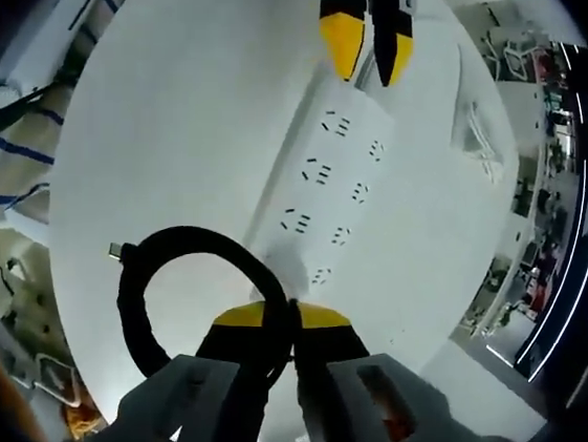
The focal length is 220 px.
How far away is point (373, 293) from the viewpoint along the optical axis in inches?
12.68

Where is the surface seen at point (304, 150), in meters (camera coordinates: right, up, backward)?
(0.010, 0.065, -0.198)

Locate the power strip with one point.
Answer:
(332, 183)

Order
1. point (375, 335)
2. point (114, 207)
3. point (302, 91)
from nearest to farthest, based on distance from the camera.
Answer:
point (114, 207) < point (302, 91) < point (375, 335)

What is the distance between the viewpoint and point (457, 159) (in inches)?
12.41

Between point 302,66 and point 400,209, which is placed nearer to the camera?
point 302,66

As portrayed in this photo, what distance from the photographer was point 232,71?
0.493 ft

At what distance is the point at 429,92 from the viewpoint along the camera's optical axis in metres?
0.242

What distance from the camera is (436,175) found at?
0.977ft

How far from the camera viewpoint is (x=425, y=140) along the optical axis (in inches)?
10.35

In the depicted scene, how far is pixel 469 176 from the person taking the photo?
1.159ft

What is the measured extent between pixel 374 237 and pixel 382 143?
0.120 metres

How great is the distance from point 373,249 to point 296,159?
0.166 meters

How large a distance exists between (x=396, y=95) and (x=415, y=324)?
0.529 metres

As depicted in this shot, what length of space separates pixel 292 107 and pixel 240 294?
0.195 metres

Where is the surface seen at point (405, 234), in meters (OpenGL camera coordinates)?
(0.167, -0.022, -0.305)

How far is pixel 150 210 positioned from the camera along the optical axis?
162 mm
